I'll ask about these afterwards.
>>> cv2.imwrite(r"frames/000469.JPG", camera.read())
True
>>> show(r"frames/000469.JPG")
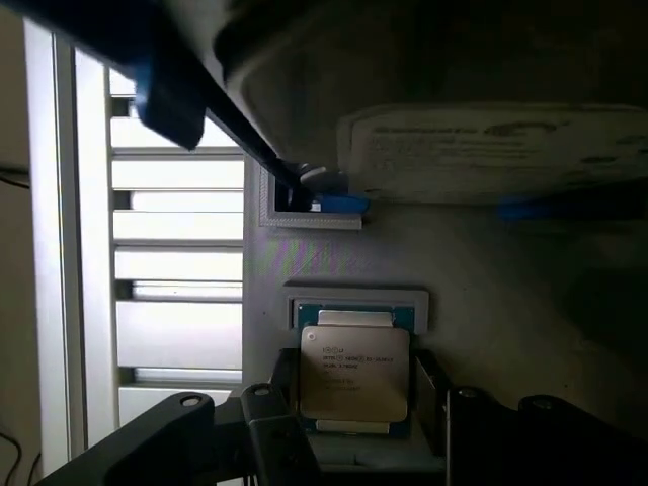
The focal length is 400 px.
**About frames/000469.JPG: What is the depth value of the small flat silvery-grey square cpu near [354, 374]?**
0.147 metres

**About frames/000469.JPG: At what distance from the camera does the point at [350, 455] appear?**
0.167 metres

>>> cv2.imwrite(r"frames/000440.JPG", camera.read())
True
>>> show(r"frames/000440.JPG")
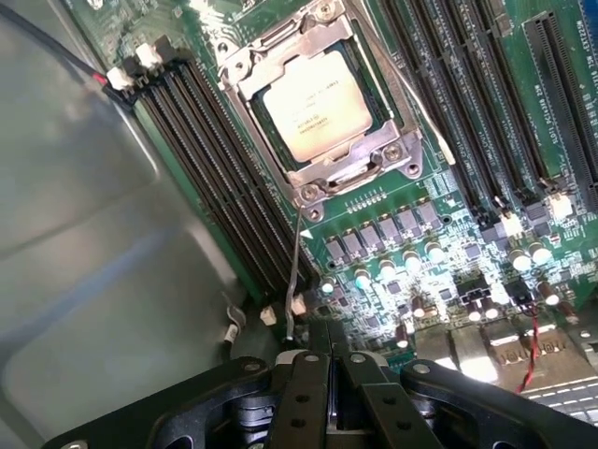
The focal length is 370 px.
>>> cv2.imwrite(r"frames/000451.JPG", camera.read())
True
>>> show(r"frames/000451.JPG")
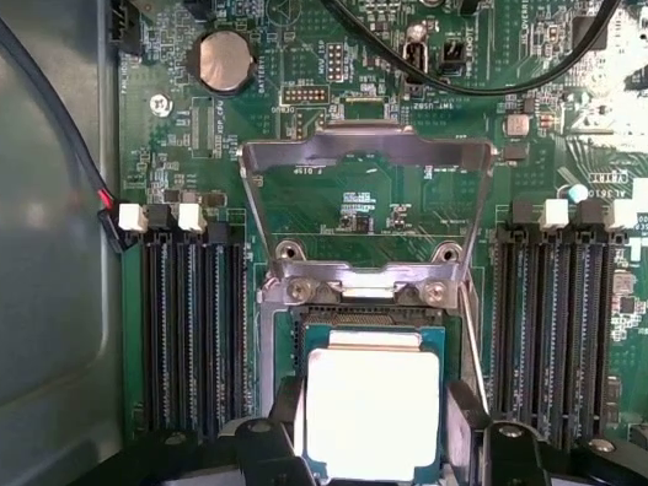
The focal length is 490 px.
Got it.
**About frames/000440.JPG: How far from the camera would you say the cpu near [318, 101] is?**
0.172 metres

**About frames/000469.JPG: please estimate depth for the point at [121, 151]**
0.172 metres

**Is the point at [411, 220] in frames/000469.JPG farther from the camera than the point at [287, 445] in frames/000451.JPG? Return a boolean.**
true

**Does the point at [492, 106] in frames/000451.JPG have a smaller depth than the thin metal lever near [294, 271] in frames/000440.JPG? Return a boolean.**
true

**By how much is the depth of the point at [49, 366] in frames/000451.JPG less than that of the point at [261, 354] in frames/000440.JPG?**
0.075 metres

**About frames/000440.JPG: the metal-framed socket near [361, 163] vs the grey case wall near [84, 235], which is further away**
the metal-framed socket

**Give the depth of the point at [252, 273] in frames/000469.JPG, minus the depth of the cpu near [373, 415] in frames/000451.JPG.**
0.025 metres

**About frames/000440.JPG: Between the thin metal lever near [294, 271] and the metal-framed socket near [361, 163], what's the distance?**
0.073 metres

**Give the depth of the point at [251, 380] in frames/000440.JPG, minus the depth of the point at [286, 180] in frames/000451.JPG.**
-0.075 metres

